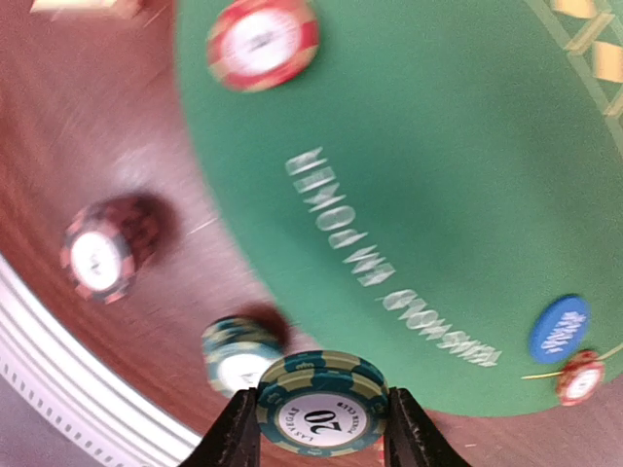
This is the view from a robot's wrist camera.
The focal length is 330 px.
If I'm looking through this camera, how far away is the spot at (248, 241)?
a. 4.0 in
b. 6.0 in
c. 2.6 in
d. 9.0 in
b
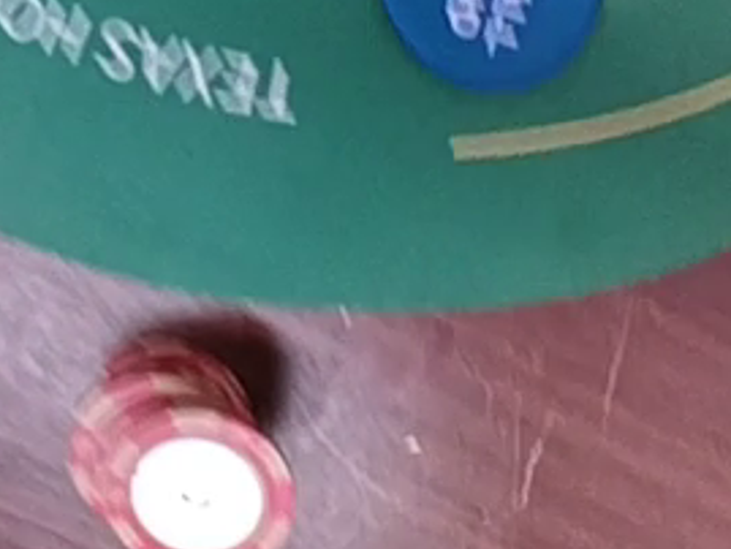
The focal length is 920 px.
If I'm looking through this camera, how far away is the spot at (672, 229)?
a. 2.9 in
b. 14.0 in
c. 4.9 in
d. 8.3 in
d
